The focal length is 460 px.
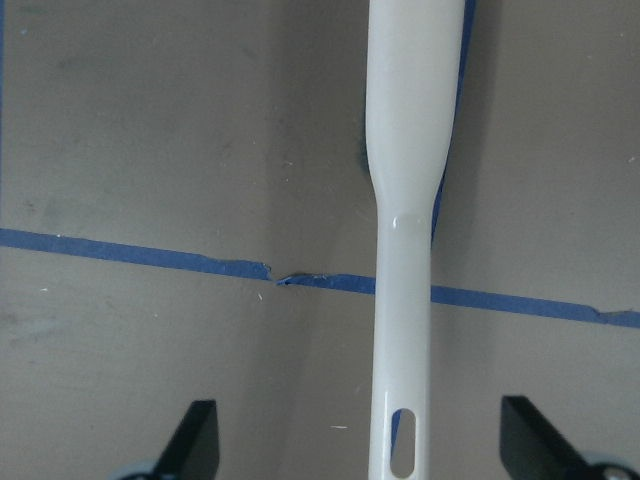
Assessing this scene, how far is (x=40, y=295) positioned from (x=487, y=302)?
10.10 inches

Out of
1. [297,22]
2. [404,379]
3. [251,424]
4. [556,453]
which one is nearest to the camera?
[556,453]

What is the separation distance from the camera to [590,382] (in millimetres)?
279

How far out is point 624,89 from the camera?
0.247 metres

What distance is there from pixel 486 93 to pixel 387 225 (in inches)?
4.03

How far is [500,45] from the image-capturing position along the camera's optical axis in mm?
241

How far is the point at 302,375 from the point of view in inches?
10.80

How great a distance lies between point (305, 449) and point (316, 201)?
153mm

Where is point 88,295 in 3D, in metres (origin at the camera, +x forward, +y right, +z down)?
(0.263, -0.135, 0.033)

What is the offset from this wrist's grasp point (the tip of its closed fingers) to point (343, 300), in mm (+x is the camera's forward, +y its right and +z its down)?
(107, -1, -23)

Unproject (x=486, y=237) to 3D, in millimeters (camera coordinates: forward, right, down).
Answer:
(261, 91, 0)

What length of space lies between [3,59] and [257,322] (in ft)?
0.636

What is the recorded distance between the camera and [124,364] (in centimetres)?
27.1

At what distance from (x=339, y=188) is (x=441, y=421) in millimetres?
155

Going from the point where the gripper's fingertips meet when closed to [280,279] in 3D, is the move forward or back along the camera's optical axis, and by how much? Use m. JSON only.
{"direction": "forward", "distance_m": 0.103}

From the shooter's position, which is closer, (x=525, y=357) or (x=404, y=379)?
(x=404, y=379)

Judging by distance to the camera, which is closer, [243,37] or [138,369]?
[243,37]

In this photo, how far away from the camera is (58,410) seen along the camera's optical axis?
276mm

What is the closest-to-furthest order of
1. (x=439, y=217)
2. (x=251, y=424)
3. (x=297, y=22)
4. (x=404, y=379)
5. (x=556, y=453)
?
(x=556, y=453), (x=404, y=379), (x=297, y=22), (x=439, y=217), (x=251, y=424)

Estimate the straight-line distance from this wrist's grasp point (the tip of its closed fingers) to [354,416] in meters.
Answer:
0.130

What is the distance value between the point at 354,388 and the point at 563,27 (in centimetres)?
23.0

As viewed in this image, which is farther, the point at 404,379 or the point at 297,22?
the point at 297,22

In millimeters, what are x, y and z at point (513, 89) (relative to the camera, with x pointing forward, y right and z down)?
(246, 100, -79)

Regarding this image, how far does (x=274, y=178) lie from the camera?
253mm

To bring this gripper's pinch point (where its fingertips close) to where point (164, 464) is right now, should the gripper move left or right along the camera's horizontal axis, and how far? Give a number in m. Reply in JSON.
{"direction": "left", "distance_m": 0.049}

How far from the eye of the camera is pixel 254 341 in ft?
0.886

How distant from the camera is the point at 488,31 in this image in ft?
0.787
